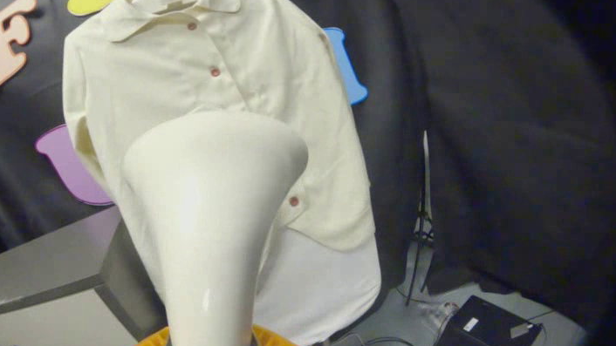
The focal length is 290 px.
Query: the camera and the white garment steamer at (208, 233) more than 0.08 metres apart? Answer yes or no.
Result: yes
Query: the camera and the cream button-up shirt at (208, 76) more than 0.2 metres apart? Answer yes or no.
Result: yes
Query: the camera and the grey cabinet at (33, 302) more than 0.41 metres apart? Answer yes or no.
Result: no
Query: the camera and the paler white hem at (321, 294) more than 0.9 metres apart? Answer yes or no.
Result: no
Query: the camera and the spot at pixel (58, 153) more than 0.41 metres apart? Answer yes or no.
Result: yes
